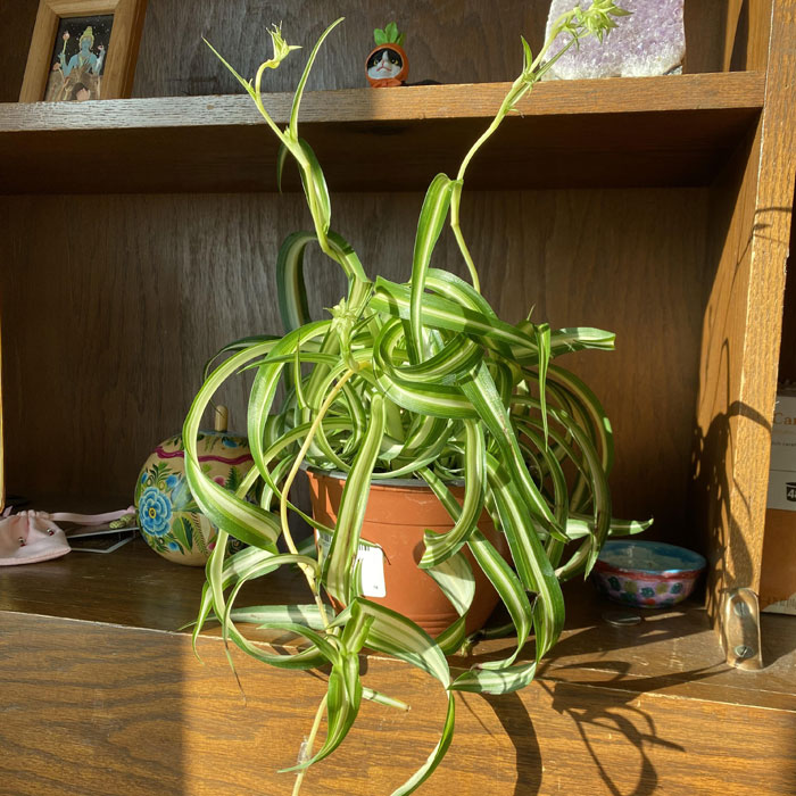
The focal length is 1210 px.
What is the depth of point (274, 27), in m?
1.315
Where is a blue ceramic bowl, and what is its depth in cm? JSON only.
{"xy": [646, 572], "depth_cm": 102.7}
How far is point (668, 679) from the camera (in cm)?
90.2
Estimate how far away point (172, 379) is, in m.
1.393
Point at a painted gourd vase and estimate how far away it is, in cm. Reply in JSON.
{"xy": [176, 498], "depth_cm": 113.9}
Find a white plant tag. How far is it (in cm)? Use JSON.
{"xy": [367, 565], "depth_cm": 92.5}
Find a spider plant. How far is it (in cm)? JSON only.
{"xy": [411, 426], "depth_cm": 91.1}
